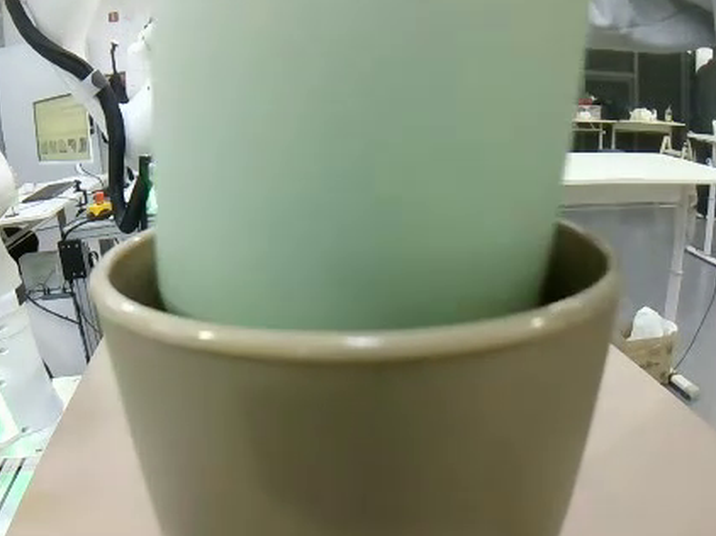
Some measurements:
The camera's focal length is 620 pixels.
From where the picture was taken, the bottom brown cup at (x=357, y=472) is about 67 mm away.
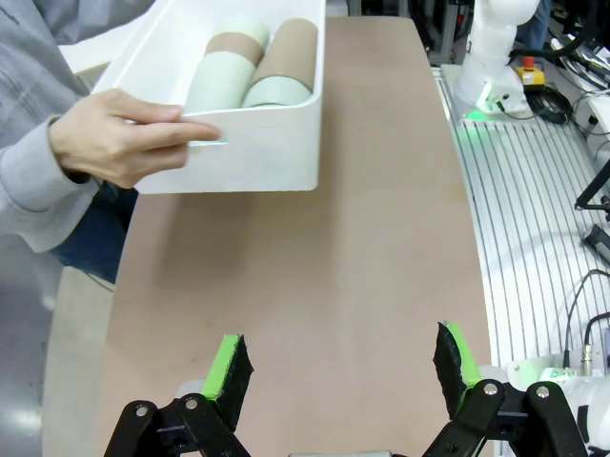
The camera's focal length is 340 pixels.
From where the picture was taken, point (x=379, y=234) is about 529 mm away.
